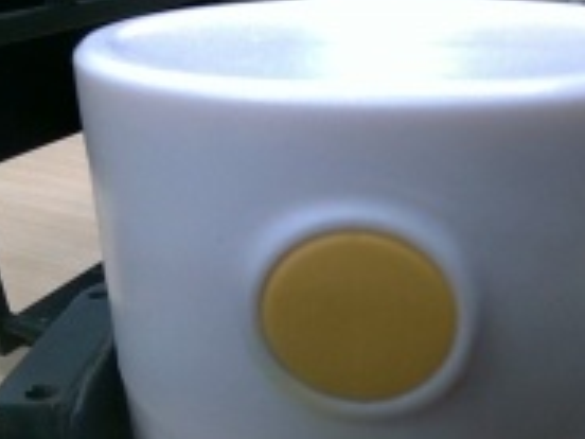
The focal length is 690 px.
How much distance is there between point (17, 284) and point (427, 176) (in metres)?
0.38

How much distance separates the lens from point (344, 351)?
59 mm

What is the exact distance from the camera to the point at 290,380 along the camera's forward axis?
61 mm

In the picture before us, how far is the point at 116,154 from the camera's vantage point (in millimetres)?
64

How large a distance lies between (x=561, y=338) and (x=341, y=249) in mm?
22

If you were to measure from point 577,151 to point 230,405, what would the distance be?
38 millimetres

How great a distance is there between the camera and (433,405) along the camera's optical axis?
0.06 m

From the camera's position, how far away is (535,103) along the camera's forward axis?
52 millimetres

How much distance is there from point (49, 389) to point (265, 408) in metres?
0.03

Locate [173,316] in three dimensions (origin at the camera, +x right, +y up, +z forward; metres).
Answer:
(-0.011, -0.009, 0.066)

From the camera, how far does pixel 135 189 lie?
0.06 metres

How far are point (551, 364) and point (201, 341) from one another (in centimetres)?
3.2

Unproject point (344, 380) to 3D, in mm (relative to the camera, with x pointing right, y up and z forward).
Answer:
(5, -14, 60)

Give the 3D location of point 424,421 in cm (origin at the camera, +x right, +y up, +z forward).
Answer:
(1.2, -1.8, 6.1)

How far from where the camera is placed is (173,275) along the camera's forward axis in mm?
64

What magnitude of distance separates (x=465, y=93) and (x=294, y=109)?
13 millimetres

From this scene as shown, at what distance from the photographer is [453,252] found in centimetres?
5.5

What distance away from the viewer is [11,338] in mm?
340
